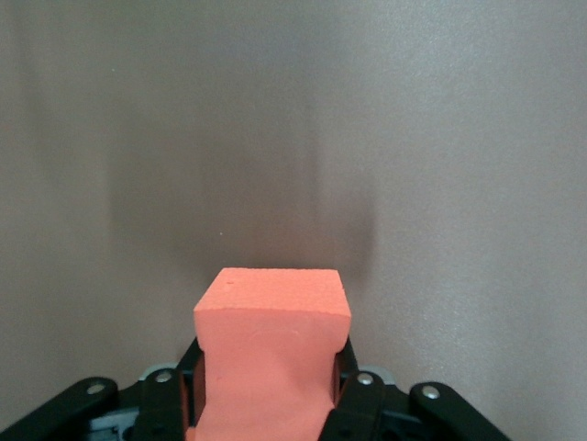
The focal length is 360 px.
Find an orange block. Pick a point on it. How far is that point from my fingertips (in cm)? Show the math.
Where the fingertips would meet: at (274, 359), depth: about 16.4 cm
Orange block: at (271, 326), depth: about 12.9 cm
Ahead = object depth - fingertip depth = 12.9 - 16.4 = -3.5 cm
Right of the fingertips: about 0.1 cm
Down from the fingertips: about -2.5 cm
Straight-line distance = sqrt(ahead^2 + right^2 + down^2) = sqrt((-3.5)^2 + 0.1^2 + (-2.5)^2) = 4.3 cm
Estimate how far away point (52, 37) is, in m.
0.201
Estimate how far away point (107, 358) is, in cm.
21.3
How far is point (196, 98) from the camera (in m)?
0.193
